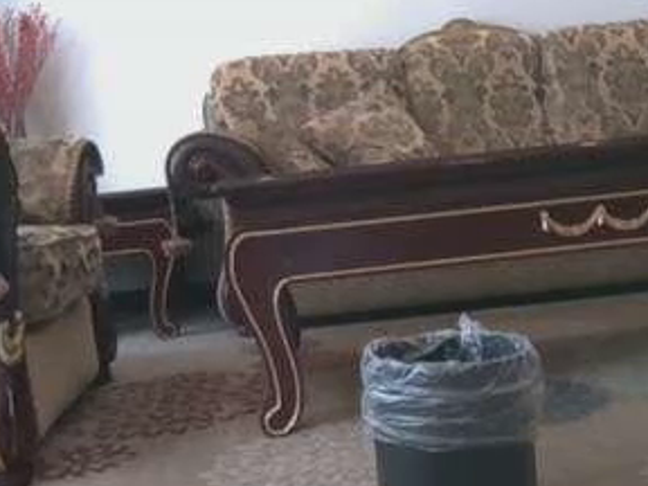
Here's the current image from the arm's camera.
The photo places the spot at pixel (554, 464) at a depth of 1.43 meters.
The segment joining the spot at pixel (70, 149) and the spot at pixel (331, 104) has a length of 1.33 meters.
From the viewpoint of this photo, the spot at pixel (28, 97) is 3.72 meters away.
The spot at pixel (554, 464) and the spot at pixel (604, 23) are 2.55 meters apart.
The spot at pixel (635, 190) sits 1.75 meters from the camera.
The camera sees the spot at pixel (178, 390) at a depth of 2.23 meters.
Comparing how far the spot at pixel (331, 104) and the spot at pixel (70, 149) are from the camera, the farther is the spot at pixel (331, 104).
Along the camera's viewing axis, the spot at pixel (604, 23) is 3.57 meters out.
